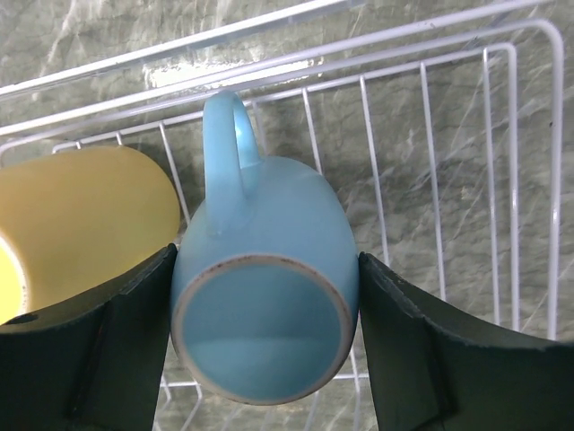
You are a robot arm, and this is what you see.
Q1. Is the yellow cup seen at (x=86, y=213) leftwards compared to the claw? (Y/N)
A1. Y

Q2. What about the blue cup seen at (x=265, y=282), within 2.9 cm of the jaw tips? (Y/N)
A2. N

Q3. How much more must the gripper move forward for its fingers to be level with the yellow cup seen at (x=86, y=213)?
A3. 1.8 cm forward.

